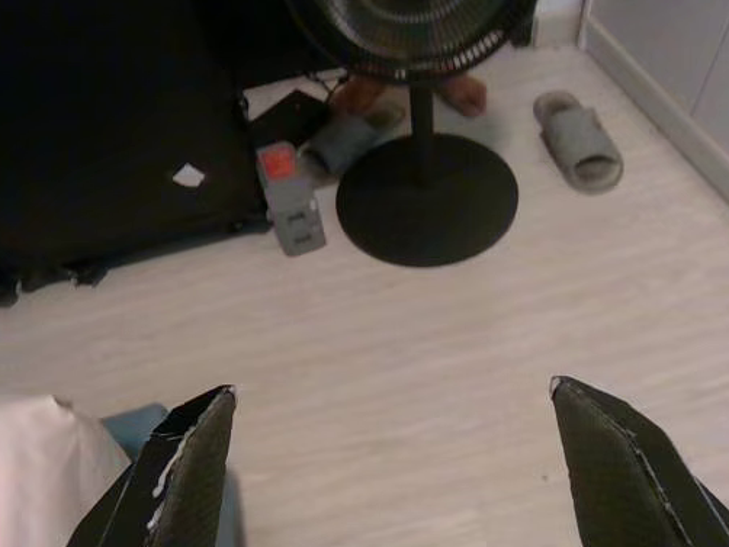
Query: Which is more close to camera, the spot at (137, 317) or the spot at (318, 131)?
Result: The spot at (137, 317).
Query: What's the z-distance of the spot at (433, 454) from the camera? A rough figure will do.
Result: Approx. 81 centimetres.
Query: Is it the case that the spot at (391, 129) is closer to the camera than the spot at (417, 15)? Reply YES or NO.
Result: NO.
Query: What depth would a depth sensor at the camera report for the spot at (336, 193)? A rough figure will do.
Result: Approx. 111 centimetres.
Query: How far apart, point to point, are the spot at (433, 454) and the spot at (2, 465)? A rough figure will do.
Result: Approx. 57 centimetres.
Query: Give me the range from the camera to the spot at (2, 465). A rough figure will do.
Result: Approx. 35 centimetres.
